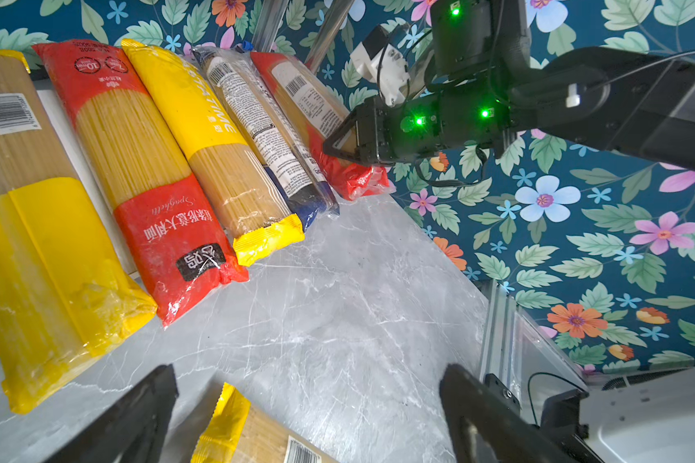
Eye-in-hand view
1. sideways move needed to align with the yellow spaghetti bag at pixel (257, 219)?
Left 0.057 m.
2. From the camera, how far is the yellow spaghetti bag at pixel (257, 219)?
0.277 m.
